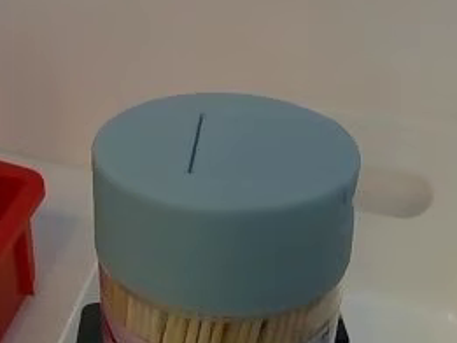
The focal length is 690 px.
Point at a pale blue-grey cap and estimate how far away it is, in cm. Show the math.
Position in the image: (224, 191)
Edges: (96, 197), (353, 212)
Size in the image = √((353 - 96)² + (212 - 197)²) = 257 px
Actual size ≈ 4.2 cm
Depth = focal length × actual size / size in the image = 690 × 4.2 / 257 = 11.3 cm
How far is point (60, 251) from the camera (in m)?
0.419
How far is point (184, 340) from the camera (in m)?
0.112
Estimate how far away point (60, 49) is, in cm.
44.1
